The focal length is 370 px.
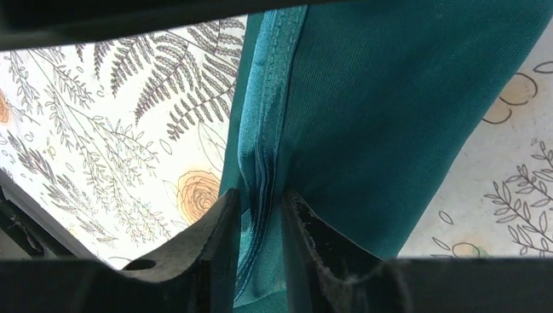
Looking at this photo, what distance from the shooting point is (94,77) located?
0.183 m

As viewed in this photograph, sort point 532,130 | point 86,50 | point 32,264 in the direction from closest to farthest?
point 32,264 → point 532,130 → point 86,50

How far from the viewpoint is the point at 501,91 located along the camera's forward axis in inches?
4.23

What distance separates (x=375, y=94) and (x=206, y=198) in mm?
101

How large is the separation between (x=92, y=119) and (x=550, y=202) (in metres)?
0.205

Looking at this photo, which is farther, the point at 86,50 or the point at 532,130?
the point at 86,50

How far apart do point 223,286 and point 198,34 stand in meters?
0.096

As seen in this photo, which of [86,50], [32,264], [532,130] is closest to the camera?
[32,264]

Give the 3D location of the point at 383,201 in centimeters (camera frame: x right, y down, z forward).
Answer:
(3.6, 1.5, 12.7)

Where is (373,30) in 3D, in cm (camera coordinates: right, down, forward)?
(2.8, -3.6, 10.5)

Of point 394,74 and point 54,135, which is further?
point 54,135

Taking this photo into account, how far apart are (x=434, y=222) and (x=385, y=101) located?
49mm

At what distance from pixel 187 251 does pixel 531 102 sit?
101 mm

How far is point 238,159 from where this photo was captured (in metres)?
0.133

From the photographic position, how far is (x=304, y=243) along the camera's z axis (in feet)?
0.293

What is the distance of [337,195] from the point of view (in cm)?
13.3

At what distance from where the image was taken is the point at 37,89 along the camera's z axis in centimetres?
20.9

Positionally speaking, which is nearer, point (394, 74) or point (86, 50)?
point (394, 74)

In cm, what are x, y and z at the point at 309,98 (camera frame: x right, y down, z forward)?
(1.1, -1.9, 11.9)

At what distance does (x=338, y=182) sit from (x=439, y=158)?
0.109ft

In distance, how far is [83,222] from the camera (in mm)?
245

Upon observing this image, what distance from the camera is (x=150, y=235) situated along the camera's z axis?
0.707ft

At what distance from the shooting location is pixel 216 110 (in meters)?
0.156
